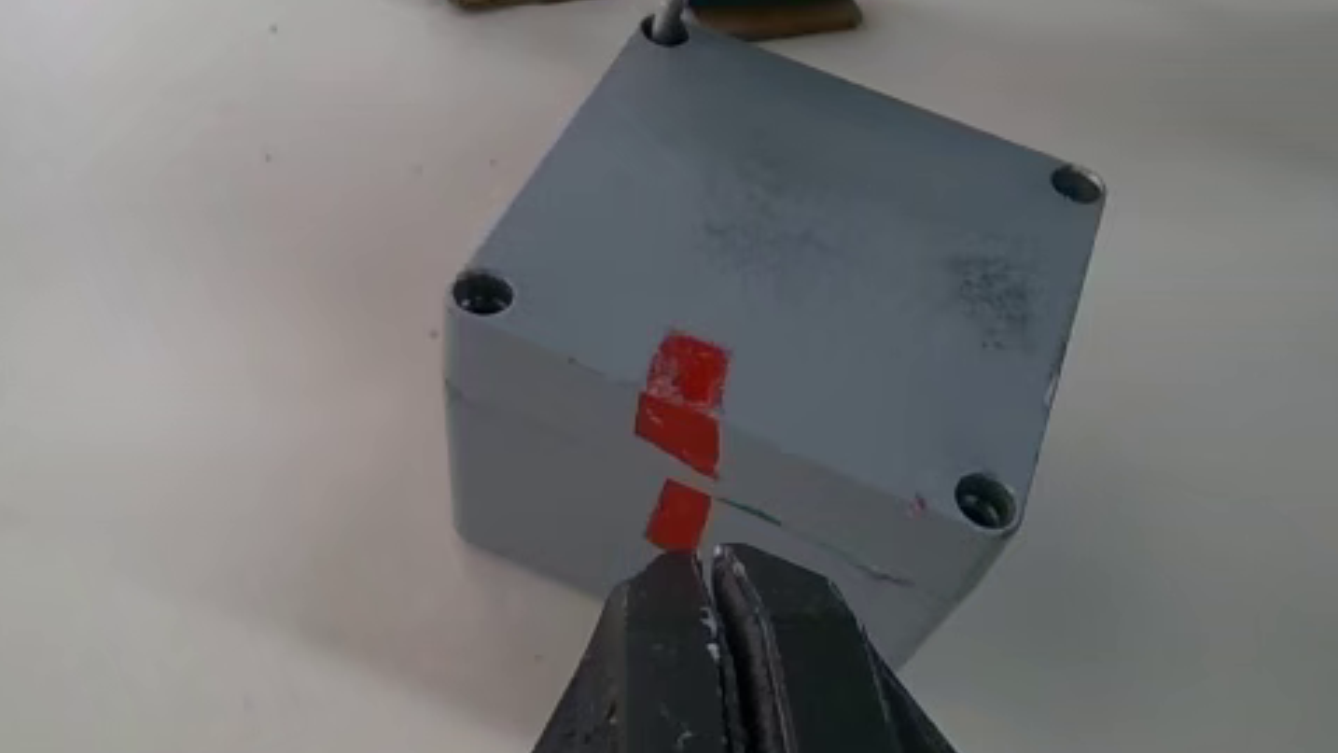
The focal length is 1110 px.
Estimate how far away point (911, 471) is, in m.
0.13
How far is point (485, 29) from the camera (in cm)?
26.5
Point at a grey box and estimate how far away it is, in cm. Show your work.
Position in the image: (877, 261)
Endpoints: (477, 253), (1040, 441)
Size in the image = sqrt((1040 - 477)^2 + (441 - 253)^2) = 594 px
Actual size: about 7.5 cm
Depth = focal length * actual size / size in the image = 1110 * 7.5 / 594 = 14.0 cm
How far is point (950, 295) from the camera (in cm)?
14.9
